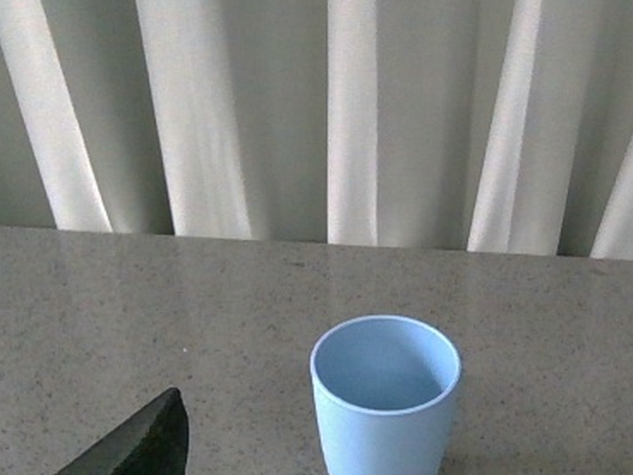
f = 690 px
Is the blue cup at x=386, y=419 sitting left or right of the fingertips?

left

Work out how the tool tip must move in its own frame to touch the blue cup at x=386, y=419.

left: 1.6 centimeters, down: 15.6 centimeters, forward: 17.1 centimeters

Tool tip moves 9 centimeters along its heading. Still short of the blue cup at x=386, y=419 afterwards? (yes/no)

yes

